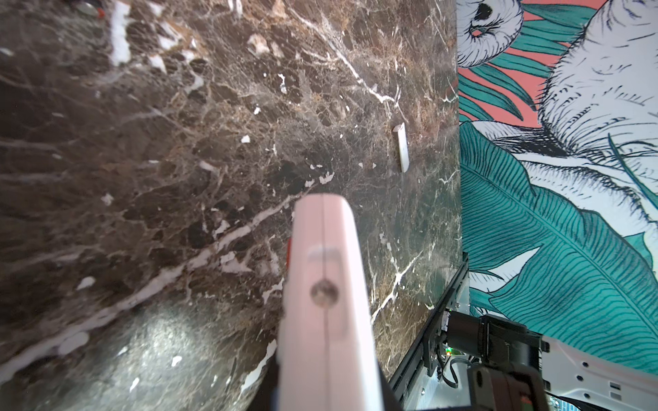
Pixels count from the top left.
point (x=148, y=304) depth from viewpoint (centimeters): 11
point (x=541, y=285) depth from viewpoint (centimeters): 59
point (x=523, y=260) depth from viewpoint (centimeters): 60
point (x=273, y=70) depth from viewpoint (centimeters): 16
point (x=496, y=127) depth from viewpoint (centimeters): 61
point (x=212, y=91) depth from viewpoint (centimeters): 13
